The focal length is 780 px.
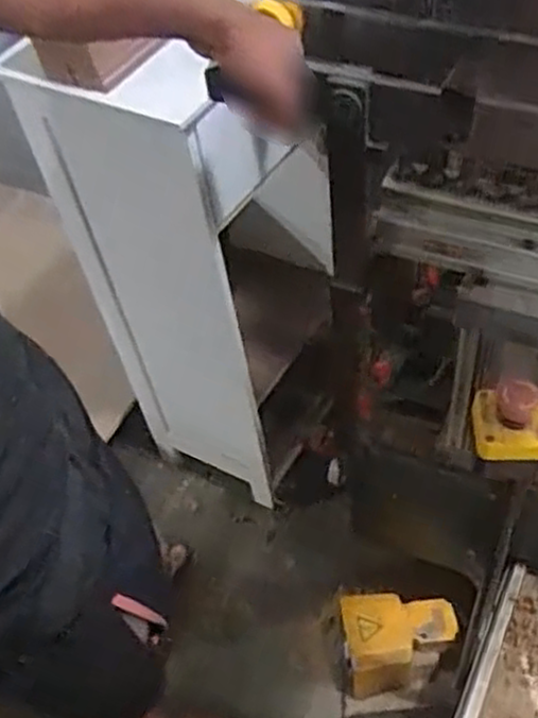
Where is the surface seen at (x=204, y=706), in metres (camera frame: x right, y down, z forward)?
(-0.121, 0.637, 1.371)

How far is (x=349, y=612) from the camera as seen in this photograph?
51.30 inches

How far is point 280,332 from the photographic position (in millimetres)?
1675

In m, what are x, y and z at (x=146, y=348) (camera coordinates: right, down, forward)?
(-0.219, -0.014, 1.444)

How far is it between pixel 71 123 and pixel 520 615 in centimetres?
91.9

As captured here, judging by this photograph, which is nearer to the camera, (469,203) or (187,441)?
(469,203)

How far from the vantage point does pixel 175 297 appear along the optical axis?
1.278 meters

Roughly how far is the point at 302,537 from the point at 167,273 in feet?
2.120

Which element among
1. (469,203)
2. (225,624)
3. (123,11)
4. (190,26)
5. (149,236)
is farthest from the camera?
(225,624)

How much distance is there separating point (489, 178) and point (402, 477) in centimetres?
53.1

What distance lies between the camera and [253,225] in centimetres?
165.7

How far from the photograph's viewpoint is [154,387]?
1537 mm

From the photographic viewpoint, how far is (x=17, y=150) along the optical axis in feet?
8.802

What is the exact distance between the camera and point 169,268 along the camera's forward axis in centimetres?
122.4

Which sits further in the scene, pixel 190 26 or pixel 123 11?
pixel 190 26

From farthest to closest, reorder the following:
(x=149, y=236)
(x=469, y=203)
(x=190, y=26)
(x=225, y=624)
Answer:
1. (x=225, y=624)
2. (x=149, y=236)
3. (x=469, y=203)
4. (x=190, y=26)

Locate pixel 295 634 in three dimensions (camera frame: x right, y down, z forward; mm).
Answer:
(50, 541, 1476)

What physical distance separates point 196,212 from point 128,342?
437 millimetres

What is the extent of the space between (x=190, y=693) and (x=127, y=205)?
864 mm

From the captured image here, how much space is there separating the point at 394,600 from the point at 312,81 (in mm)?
914

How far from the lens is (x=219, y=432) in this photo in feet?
5.095

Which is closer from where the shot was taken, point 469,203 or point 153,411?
point 469,203

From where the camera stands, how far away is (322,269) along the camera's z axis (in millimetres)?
1656
